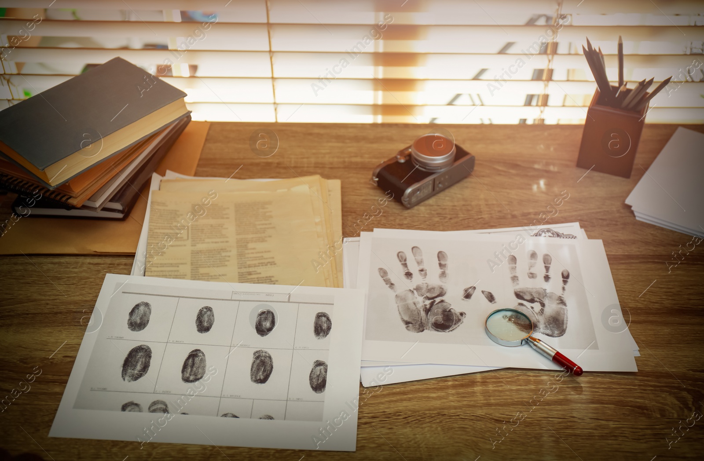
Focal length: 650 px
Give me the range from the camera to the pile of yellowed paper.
Approximately 0.792 m
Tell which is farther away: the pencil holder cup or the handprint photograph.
The pencil holder cup
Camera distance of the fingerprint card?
Approximately 0.659 m
